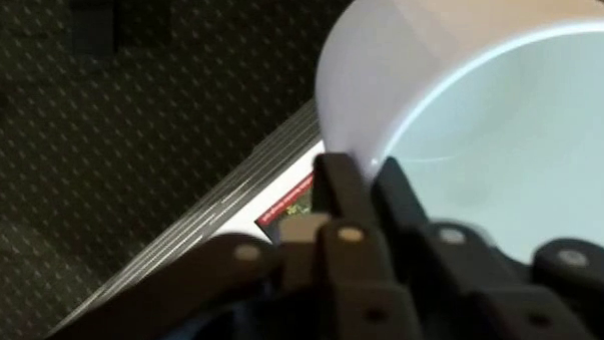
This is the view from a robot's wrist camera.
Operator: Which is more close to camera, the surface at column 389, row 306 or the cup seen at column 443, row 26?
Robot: The surface at column 389, row 306, it seems.
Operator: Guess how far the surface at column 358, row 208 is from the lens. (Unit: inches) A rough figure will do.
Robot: About 6 in from the camera.
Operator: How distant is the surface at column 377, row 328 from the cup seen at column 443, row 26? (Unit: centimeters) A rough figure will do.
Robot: approx 10 cm
